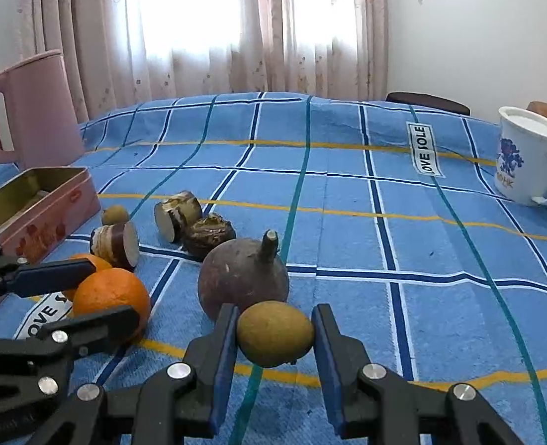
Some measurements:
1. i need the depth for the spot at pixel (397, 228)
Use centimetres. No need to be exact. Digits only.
24
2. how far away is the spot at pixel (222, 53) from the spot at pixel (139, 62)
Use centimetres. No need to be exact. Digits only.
43
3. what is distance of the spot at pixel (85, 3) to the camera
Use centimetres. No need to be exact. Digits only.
73
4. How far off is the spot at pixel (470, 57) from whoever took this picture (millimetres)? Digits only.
1712
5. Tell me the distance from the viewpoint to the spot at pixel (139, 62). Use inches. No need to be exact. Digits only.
39
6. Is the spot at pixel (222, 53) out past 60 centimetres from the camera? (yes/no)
Yes
